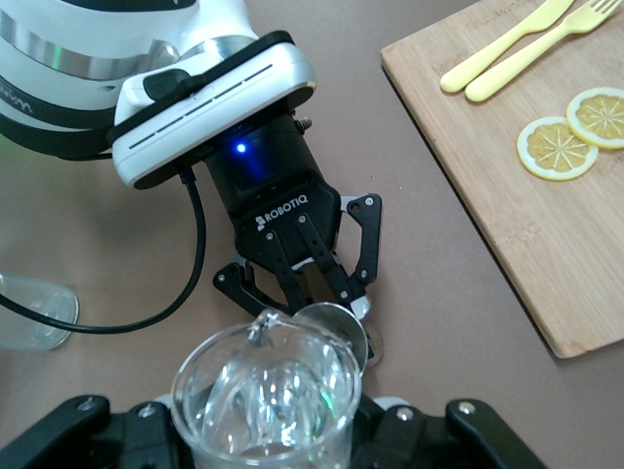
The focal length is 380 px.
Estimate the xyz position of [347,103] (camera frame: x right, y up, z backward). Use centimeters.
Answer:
(3.9, 14.0, -40.9)

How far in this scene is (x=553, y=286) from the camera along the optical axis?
278 millimetres

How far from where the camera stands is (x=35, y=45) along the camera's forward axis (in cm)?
22.9

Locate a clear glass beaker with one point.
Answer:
(267, 397)

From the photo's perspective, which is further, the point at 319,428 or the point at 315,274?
the point at 315,274

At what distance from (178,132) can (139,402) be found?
0.290m

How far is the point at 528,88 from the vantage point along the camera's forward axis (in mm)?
336

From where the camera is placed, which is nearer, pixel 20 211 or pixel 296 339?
pixel 296 339

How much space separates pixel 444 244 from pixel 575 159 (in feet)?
0.400

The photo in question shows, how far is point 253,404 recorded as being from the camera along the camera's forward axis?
125 millimetres

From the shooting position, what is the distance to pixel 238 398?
12.6 centimetres

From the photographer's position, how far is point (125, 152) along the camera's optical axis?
19.9 centimetres

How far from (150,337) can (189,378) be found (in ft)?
0.949

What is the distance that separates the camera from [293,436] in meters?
0.118

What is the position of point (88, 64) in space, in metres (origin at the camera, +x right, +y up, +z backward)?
(-0.144, 0.109, -0.244)

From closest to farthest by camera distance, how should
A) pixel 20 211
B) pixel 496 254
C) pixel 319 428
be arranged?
pixel 319 428
pixel 496 254
pixel 20 211

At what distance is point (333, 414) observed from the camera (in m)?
0.122

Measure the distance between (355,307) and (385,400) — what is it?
0.376 feet
